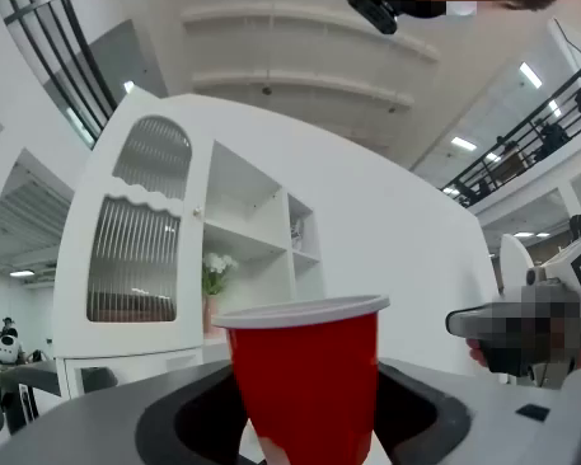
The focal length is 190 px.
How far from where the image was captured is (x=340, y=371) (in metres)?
0.043

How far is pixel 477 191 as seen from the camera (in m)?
3.279

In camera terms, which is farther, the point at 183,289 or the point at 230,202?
the point at 230,202

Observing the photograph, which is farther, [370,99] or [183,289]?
[370,99]

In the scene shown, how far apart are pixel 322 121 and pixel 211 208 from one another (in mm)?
4400

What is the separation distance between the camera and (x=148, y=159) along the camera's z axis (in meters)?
0.416

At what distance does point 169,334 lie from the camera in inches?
12.74

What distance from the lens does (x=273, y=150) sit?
5.040 feet

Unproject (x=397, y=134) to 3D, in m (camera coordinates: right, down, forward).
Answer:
(2.593, -2.557, 4.261)

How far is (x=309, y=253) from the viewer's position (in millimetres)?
1062

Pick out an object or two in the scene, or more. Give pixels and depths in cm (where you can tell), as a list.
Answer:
- ribbed-glass door (136, 240)
- red plastic cup (308, 389): 4.2 cm

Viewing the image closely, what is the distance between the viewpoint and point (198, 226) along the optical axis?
47.2 cm

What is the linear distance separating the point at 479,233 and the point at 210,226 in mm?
2670

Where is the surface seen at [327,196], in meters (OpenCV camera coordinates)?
(0.262, -0.265, 1.372)

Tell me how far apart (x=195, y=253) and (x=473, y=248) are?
240.4 centimetres

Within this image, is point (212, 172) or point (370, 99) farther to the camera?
point (370, 99)

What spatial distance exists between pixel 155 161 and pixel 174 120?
0.523 feet

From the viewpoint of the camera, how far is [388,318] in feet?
3.396
